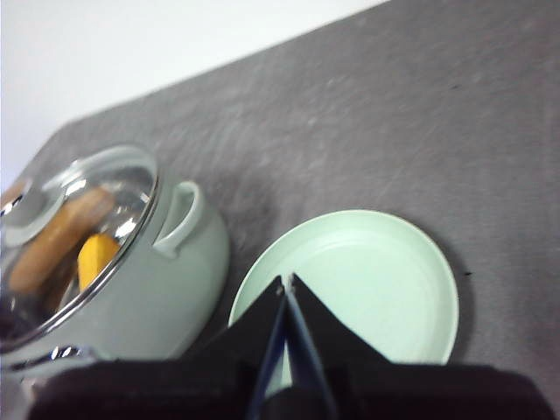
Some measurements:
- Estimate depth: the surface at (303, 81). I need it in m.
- Roughly 0.628m from the viewpoint.
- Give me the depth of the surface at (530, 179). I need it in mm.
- 341mm, roughly.
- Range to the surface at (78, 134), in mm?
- About 985mm from the camera.
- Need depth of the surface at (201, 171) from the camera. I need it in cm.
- Approximately 60.3cm.
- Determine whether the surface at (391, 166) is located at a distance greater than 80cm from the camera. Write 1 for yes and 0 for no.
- 0
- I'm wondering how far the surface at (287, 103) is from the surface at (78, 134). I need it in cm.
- About 64.1cm.
